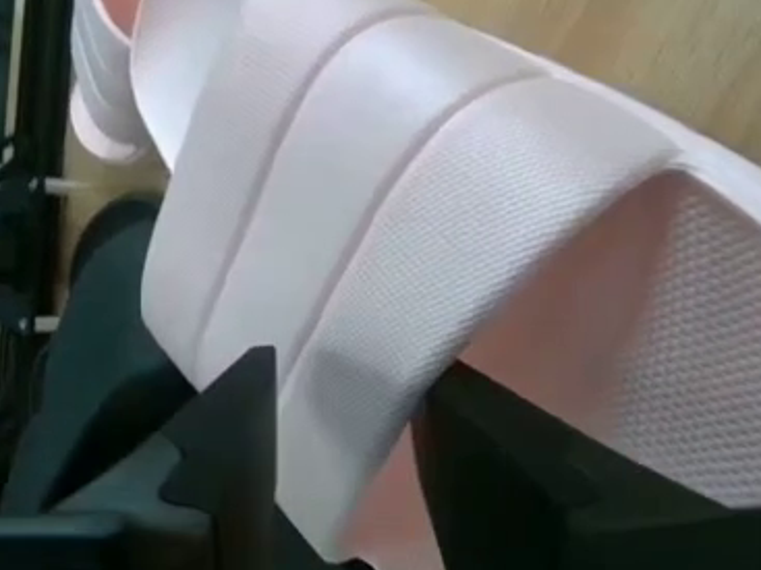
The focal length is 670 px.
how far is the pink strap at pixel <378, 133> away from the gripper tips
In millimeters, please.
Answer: 39
